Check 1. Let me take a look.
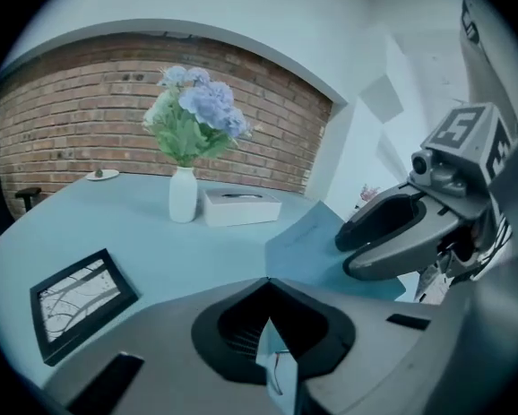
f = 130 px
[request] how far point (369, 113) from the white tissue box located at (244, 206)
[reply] 1.006 metres
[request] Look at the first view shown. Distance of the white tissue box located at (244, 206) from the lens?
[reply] 0.333 metres
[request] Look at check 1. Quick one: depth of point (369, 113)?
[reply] 0.609 metres
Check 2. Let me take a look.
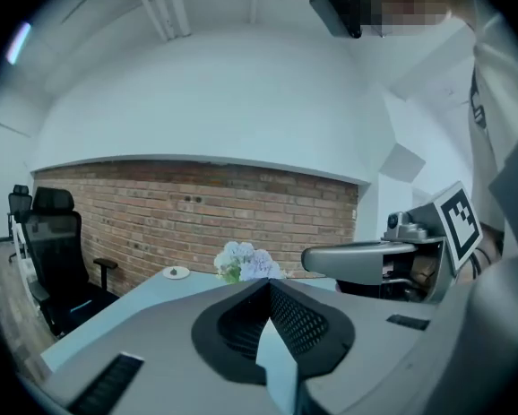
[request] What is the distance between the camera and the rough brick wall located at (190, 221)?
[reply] 0.762 metres
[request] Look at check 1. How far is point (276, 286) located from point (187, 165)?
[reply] 0.272 metres
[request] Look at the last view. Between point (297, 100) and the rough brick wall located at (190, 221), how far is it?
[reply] 0.981 metres
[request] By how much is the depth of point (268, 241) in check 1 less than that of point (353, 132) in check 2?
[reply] 0.401 metres
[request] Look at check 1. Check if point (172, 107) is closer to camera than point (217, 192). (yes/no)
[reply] Yes
